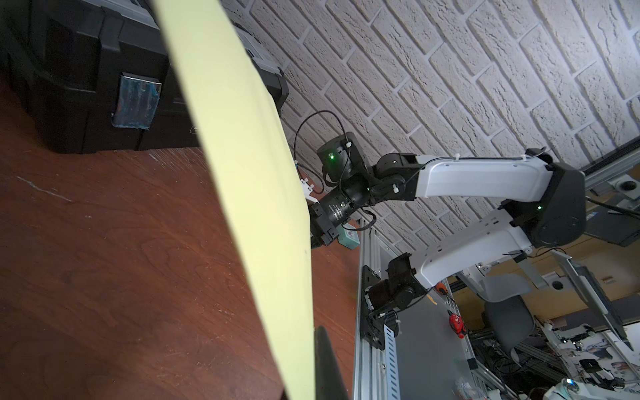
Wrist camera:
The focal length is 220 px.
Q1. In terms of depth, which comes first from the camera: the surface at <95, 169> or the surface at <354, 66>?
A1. surface at <95, 169>

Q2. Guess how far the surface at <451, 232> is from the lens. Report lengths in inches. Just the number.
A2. 29.6

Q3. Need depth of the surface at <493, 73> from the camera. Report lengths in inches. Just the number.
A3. 20.8

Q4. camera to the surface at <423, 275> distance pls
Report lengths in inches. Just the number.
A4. 18.0

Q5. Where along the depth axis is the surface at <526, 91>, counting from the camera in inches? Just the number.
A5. 20.9

